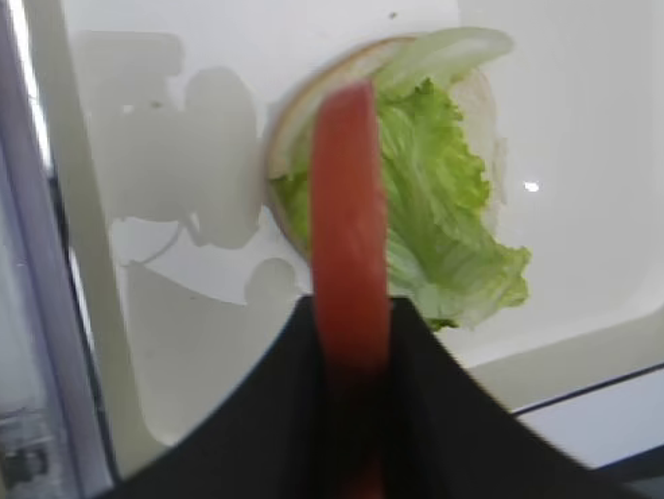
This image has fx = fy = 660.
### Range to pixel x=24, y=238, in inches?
That's 8.4 in.

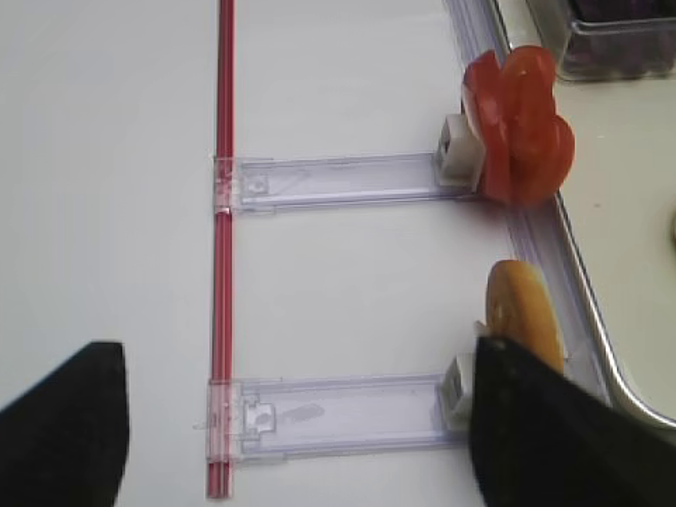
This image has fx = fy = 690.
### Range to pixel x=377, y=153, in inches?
That's 16.6 in.

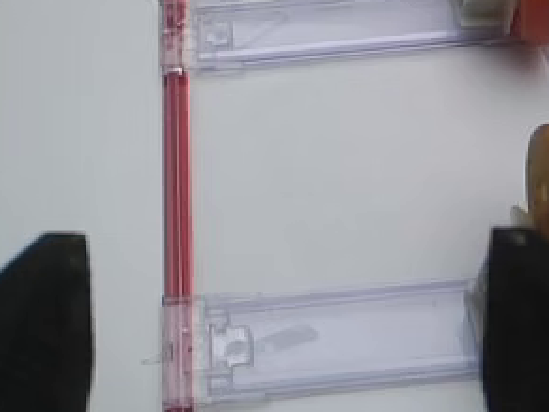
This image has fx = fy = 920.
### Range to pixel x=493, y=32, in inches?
That's 15.7 in.

